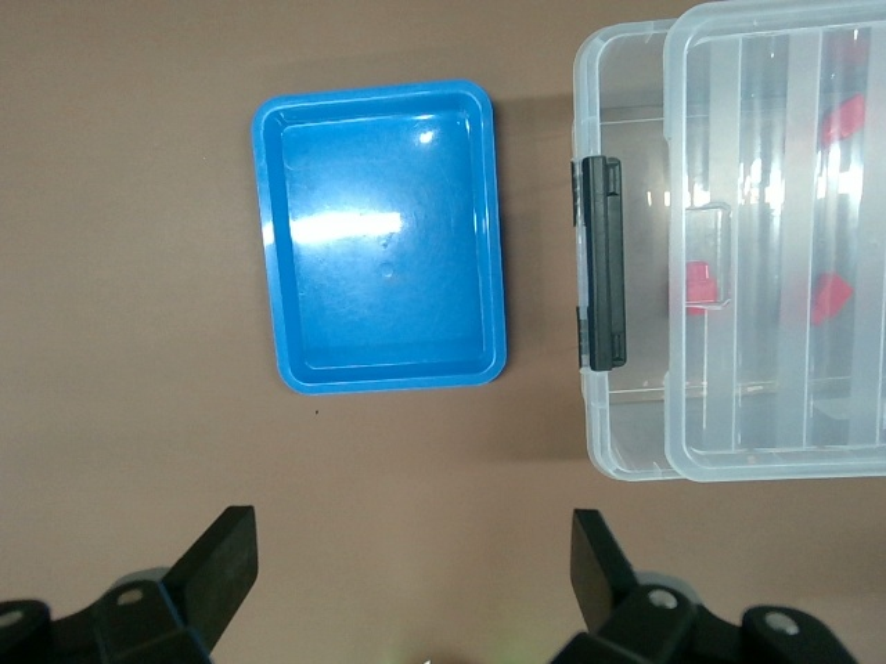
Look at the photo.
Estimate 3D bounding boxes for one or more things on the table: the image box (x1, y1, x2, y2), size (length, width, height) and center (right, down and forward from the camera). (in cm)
blue plastic tray: [252, 82, 507, 394]; [32.8, 26.2, 2.9]; [-6.7, -9.9, 60.8] cm

